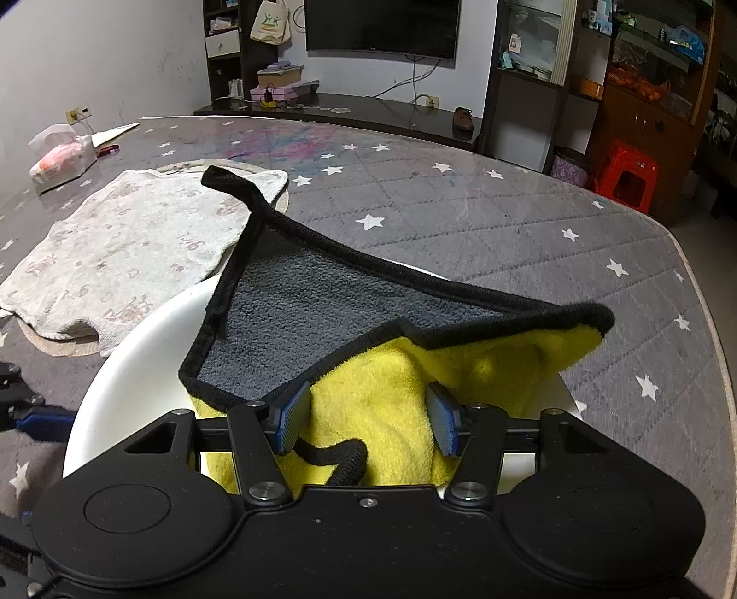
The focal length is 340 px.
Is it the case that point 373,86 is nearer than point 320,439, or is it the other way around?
point 320,439

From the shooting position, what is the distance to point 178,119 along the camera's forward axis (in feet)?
1.914

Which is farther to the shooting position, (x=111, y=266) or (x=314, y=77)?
(x=314, y=77)

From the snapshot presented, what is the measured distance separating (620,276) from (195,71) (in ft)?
8.882

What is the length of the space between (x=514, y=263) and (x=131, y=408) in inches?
10.79

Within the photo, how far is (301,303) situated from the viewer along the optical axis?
16.1 centimetres

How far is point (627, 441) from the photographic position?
0.148 m

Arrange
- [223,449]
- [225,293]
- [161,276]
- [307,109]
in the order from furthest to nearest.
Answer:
[307,109]
[161,276]
[225,293]
[223,449]

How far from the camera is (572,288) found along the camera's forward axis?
239 millimetres

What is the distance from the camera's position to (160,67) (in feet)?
5.065

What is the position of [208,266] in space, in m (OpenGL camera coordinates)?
(-0.120, 0.029, -0.238)

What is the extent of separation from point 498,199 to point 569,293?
14.0 centimetres

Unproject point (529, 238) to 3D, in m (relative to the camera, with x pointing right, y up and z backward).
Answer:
(0.145, 0.059, -0.282)

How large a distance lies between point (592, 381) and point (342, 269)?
167 mm

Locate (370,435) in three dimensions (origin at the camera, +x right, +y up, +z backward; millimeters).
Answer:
(1, -49, -124)

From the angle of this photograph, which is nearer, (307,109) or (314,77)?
(307,109)

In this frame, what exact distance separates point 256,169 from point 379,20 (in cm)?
203.3

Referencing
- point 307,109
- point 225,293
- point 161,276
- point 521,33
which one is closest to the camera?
point 225,293

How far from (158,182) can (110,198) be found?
7.2 centimetres

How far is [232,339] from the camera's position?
154mm

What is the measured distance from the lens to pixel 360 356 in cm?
15.1

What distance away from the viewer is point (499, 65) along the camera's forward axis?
130.8 cm

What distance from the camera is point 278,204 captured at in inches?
11.99
